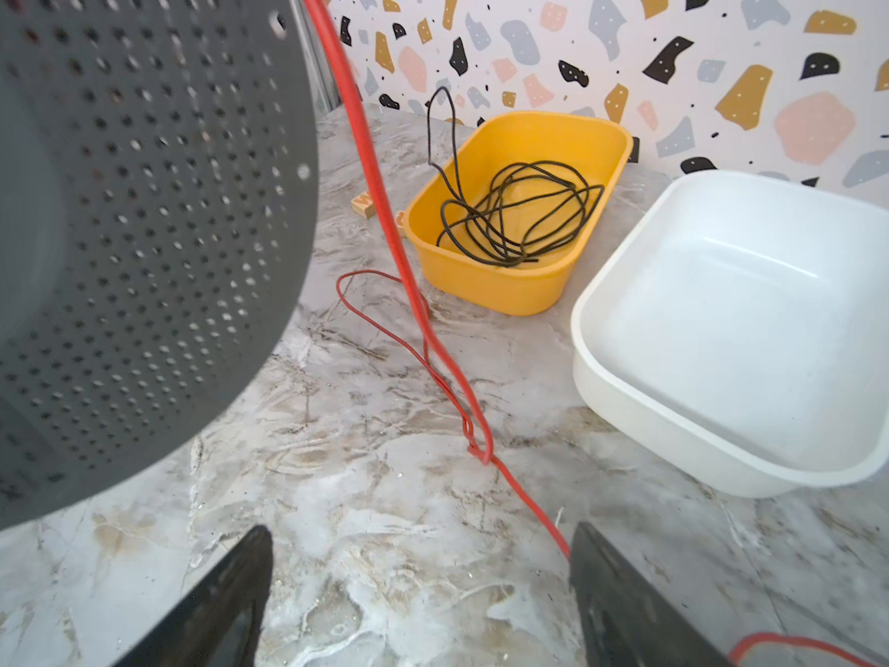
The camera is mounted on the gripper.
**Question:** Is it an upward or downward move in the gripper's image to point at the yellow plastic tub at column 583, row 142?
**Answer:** up

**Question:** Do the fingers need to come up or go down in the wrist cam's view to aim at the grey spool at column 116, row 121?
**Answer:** up

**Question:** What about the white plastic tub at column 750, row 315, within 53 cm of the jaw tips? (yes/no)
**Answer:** yes

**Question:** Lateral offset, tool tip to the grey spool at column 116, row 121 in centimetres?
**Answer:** left 6.3

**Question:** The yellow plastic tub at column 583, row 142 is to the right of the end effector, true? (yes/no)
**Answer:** yes

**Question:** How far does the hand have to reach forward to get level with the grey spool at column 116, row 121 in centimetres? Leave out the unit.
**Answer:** 2.8

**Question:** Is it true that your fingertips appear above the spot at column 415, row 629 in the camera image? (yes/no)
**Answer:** yes

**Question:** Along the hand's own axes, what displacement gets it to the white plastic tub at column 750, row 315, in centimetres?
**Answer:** right 27.3, down 4.1, forward 21.4

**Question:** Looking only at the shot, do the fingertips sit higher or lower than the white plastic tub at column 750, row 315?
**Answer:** lower

